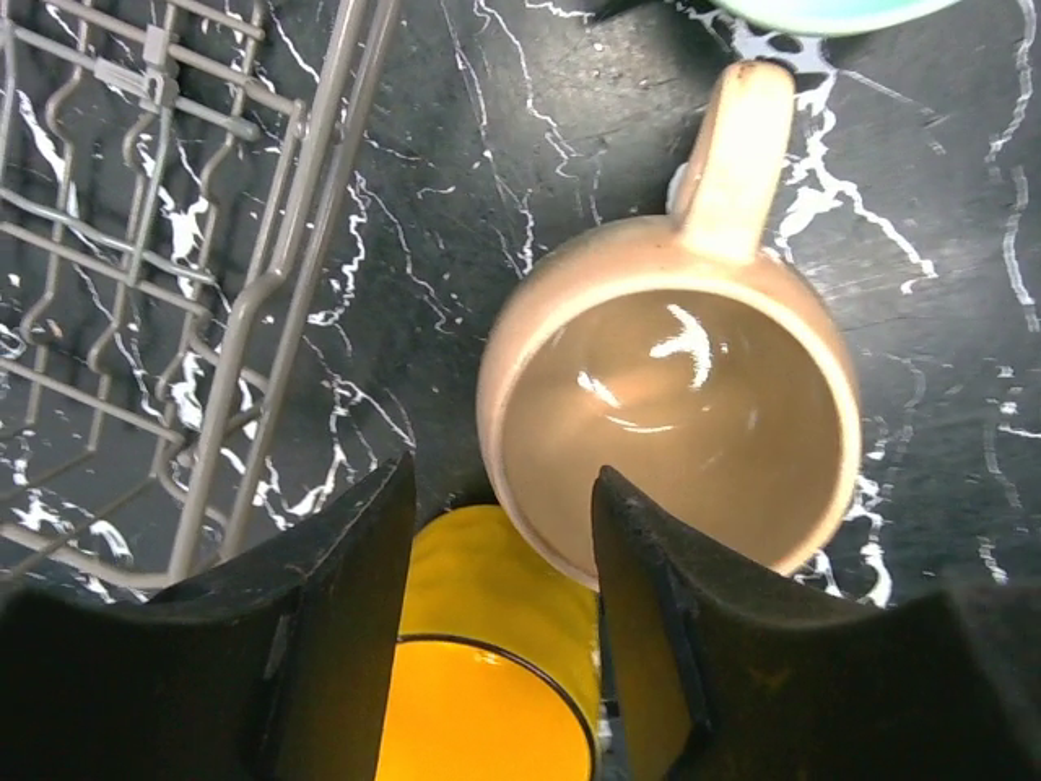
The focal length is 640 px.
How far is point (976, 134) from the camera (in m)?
0.191
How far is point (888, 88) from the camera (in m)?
0.191
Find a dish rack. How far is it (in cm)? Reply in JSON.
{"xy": [117, 259], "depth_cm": 24.6}
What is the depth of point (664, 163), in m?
0.208
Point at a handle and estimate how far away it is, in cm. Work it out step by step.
Location: (727, 187)
Edge pixels: (708, 255), (764, 61)
Apparent size = √((764 − 708)² + (255 − 61)²) = 202 px
Real size ≈ 4.4 cm
Depth = focal length × real size / apparent size = 640 × 4.4 / 202 = 13.9 cm
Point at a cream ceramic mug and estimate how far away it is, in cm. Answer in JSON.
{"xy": [662, 353], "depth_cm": 20.6}
